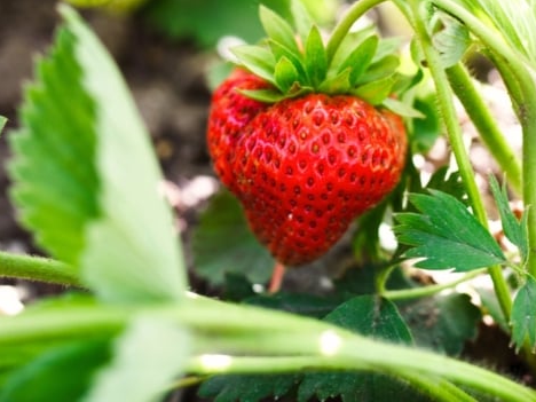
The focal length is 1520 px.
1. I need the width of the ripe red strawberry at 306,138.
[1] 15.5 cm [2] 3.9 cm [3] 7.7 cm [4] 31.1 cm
2
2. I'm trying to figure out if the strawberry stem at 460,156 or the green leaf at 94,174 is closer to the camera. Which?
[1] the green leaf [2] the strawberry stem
1
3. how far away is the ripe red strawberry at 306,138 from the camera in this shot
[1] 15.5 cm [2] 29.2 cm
2
